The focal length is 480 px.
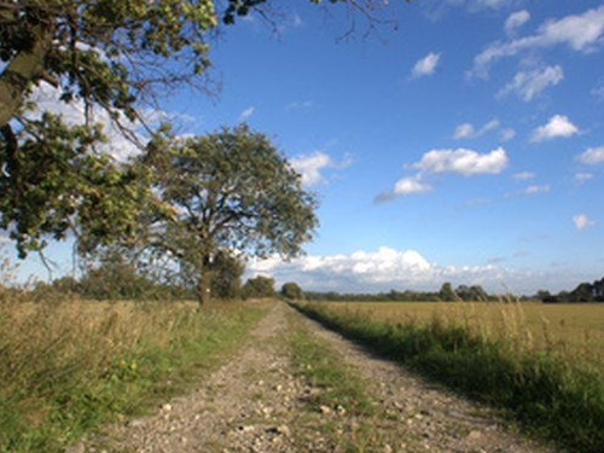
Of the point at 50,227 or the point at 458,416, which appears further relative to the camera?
the point at 50,227

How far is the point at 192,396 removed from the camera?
6465 mm

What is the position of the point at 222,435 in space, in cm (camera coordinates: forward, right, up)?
(456, -73, -196)

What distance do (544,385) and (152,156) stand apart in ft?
23.3

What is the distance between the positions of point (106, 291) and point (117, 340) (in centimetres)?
165

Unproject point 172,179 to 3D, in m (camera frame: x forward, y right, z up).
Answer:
(9.58, -2.49, 0.91)

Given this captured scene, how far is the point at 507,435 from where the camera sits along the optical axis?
4.48 metres

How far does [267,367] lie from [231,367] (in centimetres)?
70

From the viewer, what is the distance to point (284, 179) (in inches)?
1124

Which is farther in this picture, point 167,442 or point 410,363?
point 410,363

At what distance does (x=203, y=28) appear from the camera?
6.14 m

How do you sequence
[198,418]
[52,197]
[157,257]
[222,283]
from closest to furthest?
1. [198,418]
2. [52,197]
3. [157,257]
4. [222,283]

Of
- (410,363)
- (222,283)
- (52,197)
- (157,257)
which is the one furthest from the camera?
(222,283)

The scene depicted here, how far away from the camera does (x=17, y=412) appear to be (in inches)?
165

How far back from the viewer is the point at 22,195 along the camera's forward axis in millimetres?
8570

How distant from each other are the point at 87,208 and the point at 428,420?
6431 millimetres

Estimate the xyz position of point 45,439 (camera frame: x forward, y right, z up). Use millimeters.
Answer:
(4068, -2048, -1714)

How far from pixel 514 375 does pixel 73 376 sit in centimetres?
553

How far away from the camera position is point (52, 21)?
21.2ft

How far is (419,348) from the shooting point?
10929 mm

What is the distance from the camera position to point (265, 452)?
3.99 m

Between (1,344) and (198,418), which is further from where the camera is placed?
(198,418)

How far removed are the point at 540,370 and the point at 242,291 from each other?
5628 centimetres
